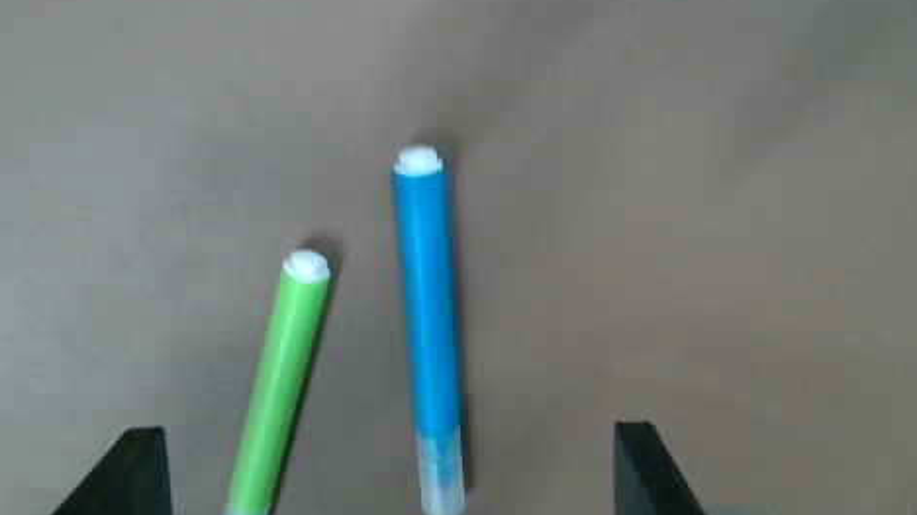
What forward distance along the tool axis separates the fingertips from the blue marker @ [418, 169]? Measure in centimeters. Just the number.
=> 6.7
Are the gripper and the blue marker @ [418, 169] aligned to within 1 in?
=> No.
